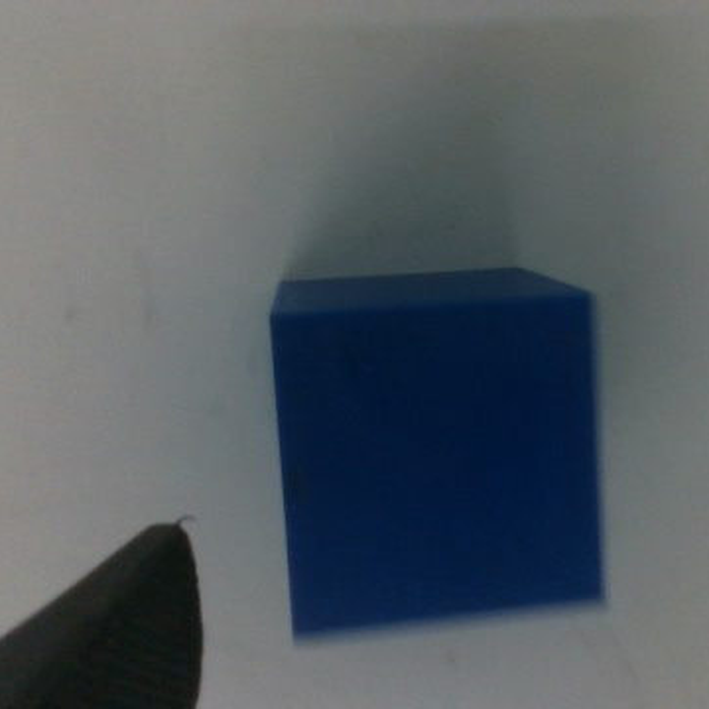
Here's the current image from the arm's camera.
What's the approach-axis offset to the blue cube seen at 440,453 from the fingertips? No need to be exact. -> 2 centimetres
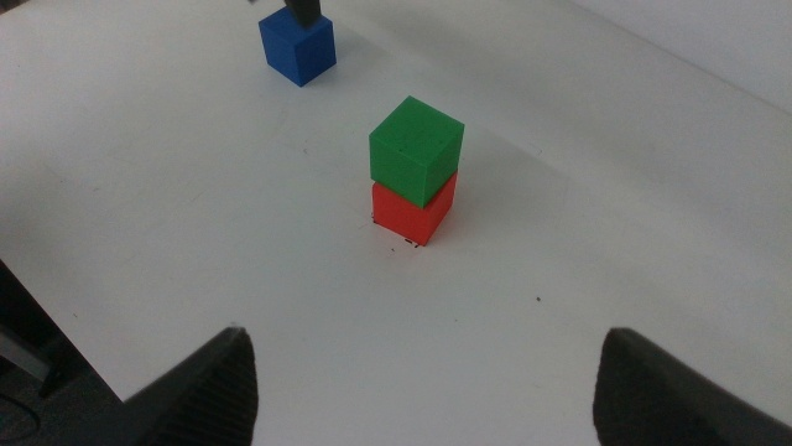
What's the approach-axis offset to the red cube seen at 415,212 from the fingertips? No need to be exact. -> 31 centimetres
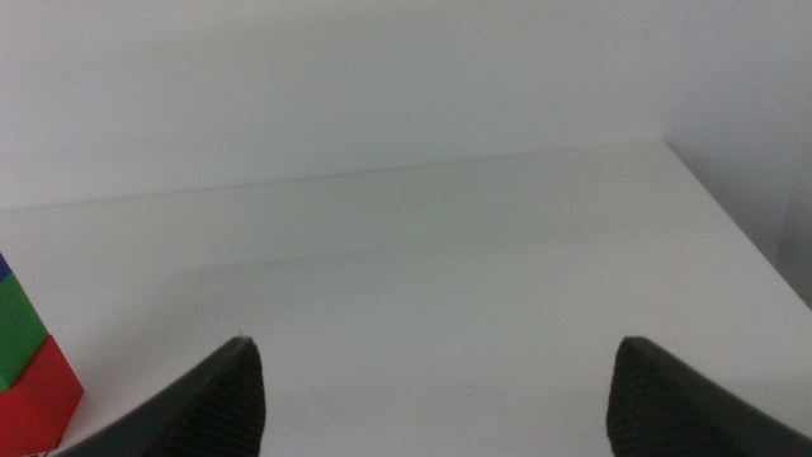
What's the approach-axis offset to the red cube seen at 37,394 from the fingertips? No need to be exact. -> 19 centimetres
